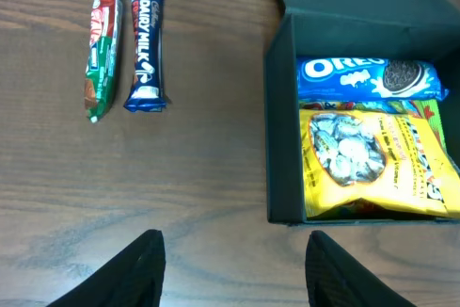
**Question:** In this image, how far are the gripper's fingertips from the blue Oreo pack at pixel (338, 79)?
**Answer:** 25.2 cm

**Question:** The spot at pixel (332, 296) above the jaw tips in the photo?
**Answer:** Nope

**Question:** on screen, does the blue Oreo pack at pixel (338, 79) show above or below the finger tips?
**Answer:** Above

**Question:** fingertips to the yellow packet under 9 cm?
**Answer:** Nope

